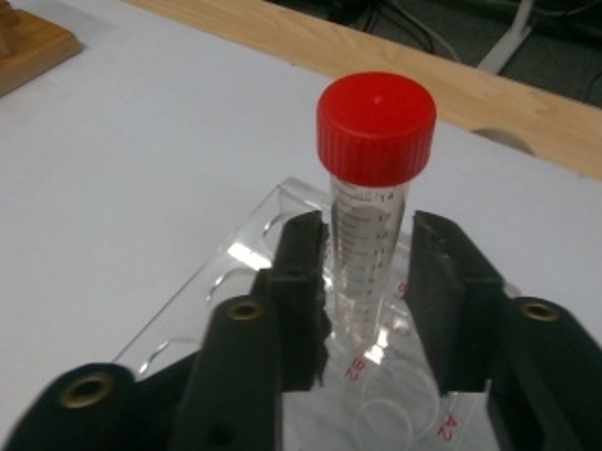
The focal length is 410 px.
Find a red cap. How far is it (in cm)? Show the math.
Location: (375, 111)
Endpoints: (318, 130), (431, 130)
Size in the image = 431 - 318 = 113 px
Actual size ≈ 1.6 cm
Distance from the camera = focal length · actual size / size in the image = 410 · 1.6 / 113 = 5.8 cm
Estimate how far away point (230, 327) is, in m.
0.063
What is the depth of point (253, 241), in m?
0.206
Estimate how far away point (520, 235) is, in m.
0.207
